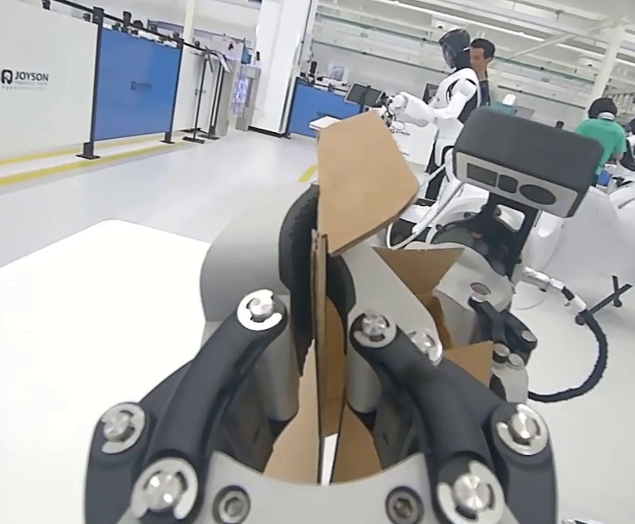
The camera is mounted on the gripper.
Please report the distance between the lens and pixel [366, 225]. Approx. 0.4 feet
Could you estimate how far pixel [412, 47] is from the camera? Approx. 18.9 feet
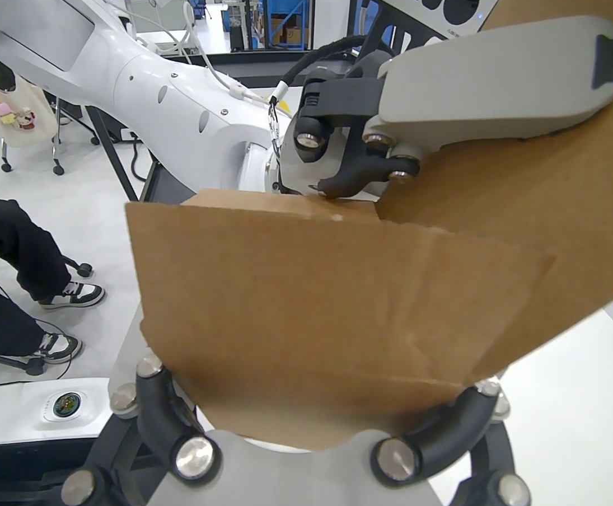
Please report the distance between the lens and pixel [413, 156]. Approx. 0.3 feet
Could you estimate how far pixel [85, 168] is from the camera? Approx. 4.8 feet
